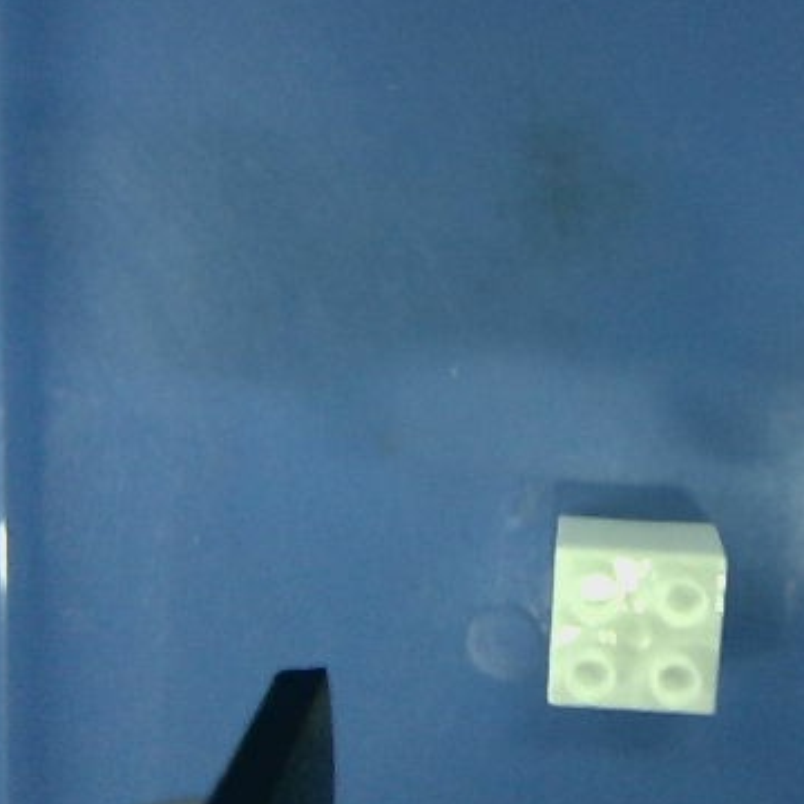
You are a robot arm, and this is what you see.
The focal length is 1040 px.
Under 4 centimetres from my fingertips to the white block?
no
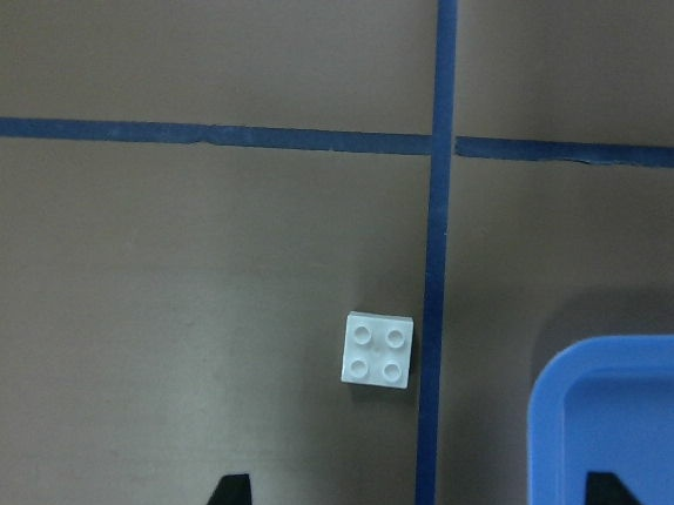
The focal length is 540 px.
Under 19 centimetres from my fingertips to the white block?
yes
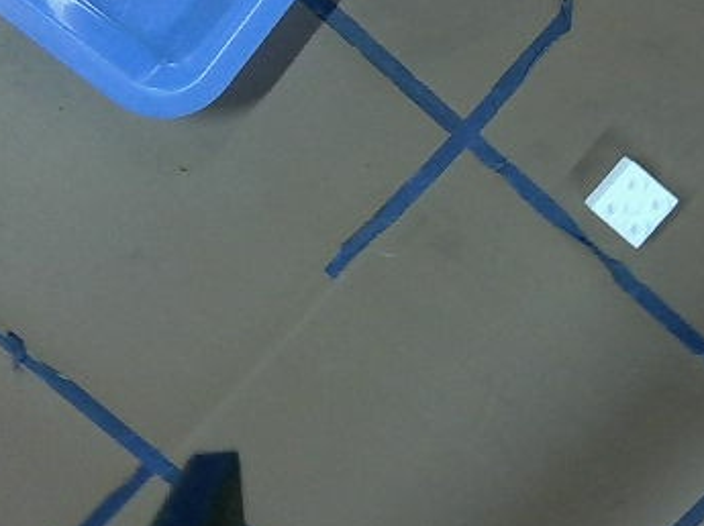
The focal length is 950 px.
Under 80 centimetres from my fingertips to the white block?
yes
